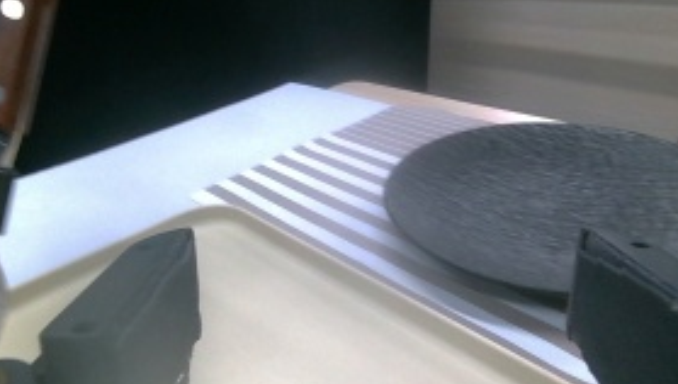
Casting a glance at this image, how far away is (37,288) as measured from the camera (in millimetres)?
303

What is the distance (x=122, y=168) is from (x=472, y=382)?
0.369 m

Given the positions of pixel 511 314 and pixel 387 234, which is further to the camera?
pixel 387 234

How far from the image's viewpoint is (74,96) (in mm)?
737

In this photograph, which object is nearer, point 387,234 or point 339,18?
point 387,234

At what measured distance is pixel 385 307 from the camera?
26.3 centimetres

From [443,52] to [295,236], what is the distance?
1487mm

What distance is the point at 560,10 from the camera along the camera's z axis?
4.656ft

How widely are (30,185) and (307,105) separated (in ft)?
0.906

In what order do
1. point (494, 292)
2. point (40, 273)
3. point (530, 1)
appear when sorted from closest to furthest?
point (494, 292)
point (40, 273)
point (530, 1)

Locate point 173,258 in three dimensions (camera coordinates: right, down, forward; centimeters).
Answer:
(-2.6, 1.1, 8.3)

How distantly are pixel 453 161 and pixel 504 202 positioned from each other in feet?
0.179

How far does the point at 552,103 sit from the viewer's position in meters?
1.511

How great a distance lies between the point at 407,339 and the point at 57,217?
0.295m

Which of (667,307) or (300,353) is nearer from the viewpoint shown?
(667,307)

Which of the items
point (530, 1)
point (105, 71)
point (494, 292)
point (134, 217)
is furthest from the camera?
point (530, 1)

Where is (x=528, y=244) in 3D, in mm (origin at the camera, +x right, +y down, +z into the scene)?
(107, 30, 297)

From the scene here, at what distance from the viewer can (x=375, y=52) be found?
4.097 ft

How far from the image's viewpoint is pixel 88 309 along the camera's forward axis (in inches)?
2.70

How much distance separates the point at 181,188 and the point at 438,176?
205mm

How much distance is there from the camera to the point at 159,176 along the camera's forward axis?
1.476 feet

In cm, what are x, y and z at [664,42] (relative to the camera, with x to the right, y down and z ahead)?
(78.6, -36.0, 129.6)

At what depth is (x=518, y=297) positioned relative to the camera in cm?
26.8
